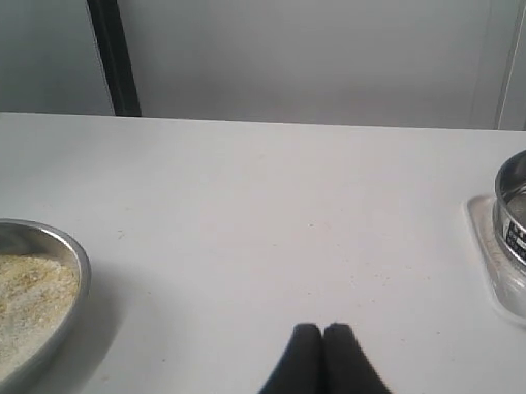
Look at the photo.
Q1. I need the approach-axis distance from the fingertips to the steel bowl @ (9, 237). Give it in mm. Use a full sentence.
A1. The fingertips would draw level with the steel bowl @ (9, 237) after a forward move of 327 mm.

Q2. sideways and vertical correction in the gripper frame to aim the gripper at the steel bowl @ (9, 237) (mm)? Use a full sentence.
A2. To center the steel bowl @ (9, 237) on the tool axis, the gripper moves 275 mm to the left and 100 mm down.

